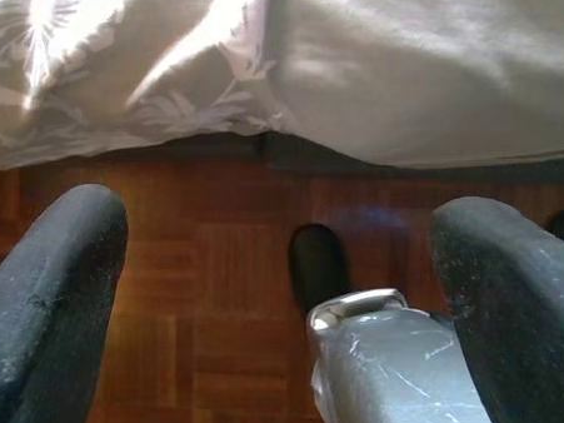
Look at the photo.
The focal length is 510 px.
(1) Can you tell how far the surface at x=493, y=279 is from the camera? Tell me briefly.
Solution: The camera is separated from the surface at x=493, y=279 by 8.3cm.
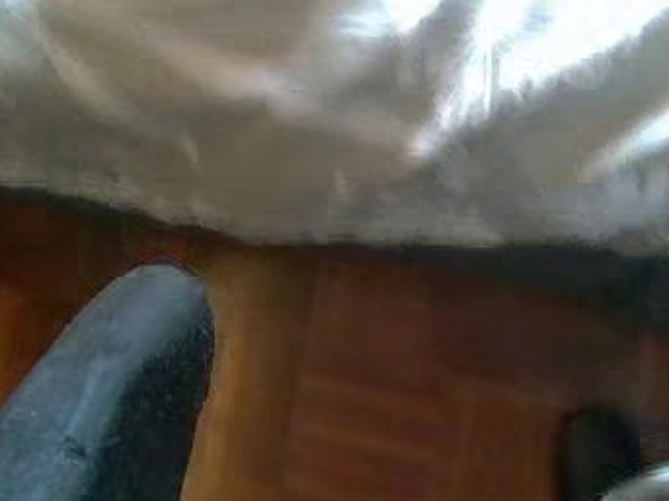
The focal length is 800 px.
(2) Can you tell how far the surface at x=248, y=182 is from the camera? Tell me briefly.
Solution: The camera is separated from the surface at x=248, y=182 by 33.2cm.
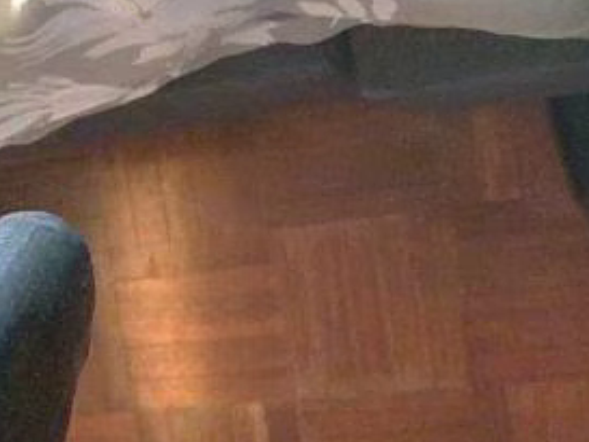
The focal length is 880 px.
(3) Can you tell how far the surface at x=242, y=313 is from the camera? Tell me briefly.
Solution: The camera is separated from the surface at x=242, y=313 by 67.1cm.
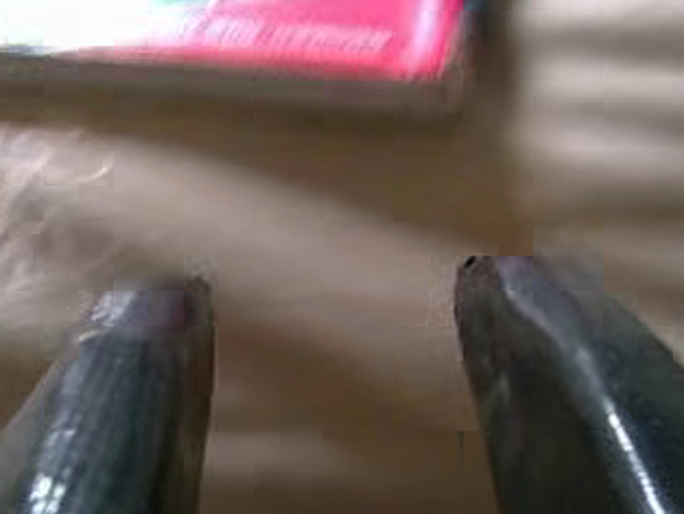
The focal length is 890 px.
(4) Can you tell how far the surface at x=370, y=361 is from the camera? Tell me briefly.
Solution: The camera is separated from the surface at x=370, y=361 by 16.1cm.
